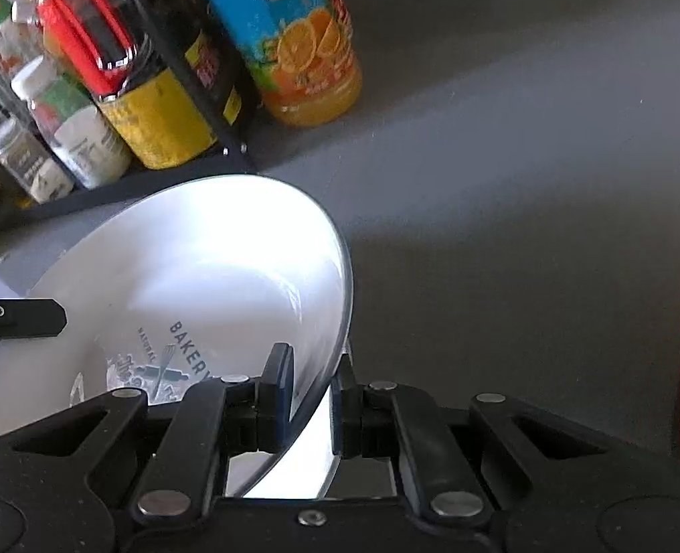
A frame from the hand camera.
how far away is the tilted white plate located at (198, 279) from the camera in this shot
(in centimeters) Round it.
Roughly 20 centimeters.
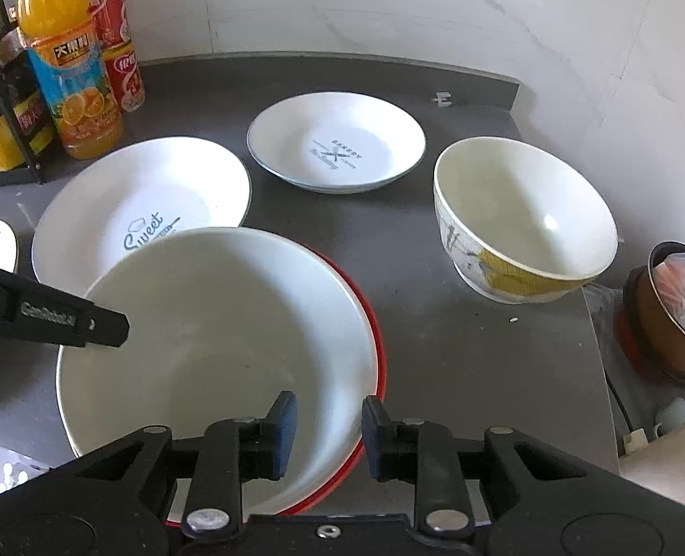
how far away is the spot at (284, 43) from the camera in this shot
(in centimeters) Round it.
Roughly 48 centimeters.
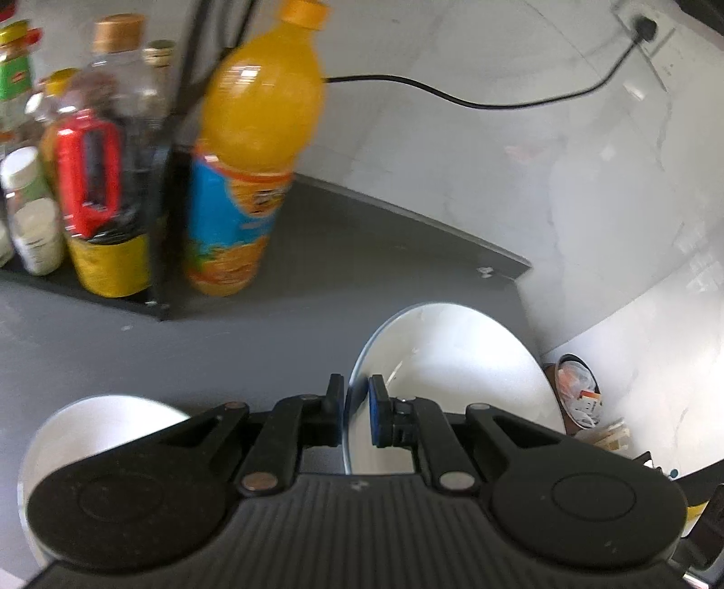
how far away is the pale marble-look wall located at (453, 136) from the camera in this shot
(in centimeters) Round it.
Roughly 38 centimeters.
